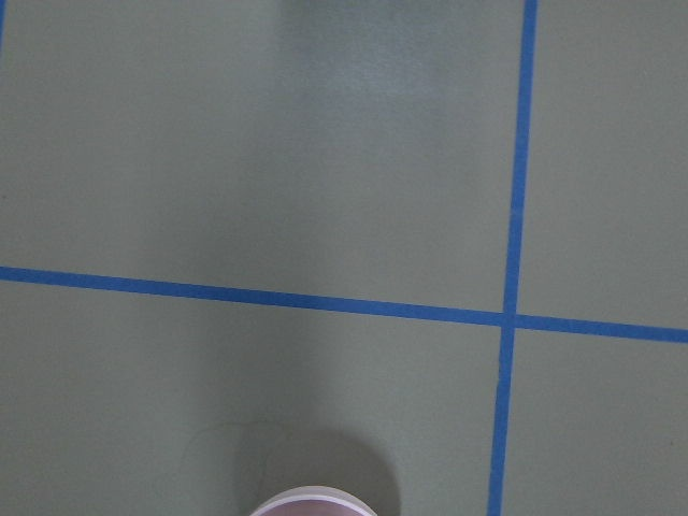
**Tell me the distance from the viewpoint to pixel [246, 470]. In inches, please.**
Looks like 14.1 inches.

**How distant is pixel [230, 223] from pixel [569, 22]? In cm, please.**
Approximately 28.9 centimetres.

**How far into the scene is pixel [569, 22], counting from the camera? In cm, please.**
The depth is 36.4 centimetres.

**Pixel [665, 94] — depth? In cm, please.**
36.3 centimetres.

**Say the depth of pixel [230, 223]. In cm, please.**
Roughly 36.2 centimetres from the viewpoint.

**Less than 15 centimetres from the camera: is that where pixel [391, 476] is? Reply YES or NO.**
NO.

